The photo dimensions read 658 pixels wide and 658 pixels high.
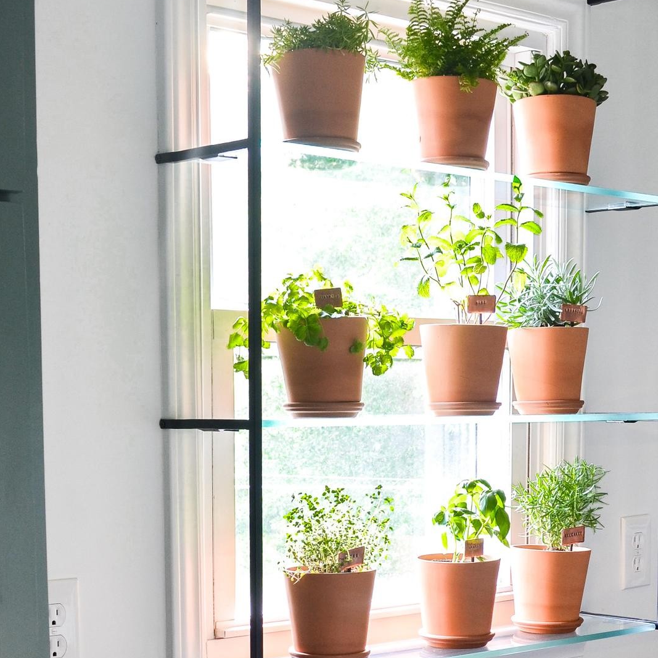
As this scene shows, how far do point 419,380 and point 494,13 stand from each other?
0.69 meters

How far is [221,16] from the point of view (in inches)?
69.2

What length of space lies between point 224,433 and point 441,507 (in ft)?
1.21

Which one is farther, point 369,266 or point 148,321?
point 369,266

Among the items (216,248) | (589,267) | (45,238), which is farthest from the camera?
(589,267)

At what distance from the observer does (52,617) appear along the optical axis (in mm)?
1496

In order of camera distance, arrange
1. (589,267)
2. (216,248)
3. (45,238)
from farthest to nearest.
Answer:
(589,267) → (216,248) → (45,238)

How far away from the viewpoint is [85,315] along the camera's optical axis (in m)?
1.53

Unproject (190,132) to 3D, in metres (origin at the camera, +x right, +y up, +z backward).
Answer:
(-0.20, 0.28, -1.60)

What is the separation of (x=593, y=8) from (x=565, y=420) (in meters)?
0.81

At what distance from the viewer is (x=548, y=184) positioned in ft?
6.23

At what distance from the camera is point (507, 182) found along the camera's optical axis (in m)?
2.07

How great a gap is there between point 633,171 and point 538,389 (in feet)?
1.88

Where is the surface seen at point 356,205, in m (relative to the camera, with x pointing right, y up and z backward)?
(0.05, 0.22, -1.97)

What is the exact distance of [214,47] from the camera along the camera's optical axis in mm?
1777

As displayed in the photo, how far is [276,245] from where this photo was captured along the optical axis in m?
1.89

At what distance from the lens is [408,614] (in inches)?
77.6

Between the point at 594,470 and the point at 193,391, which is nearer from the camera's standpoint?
the point at 193,391

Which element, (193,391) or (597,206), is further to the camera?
(597,206)

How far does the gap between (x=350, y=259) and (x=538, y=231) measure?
352 millimetres

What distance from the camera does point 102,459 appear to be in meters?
1.55

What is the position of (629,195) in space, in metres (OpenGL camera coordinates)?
(0.54, 0.24, -1.98)

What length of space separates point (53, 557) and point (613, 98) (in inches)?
53.6
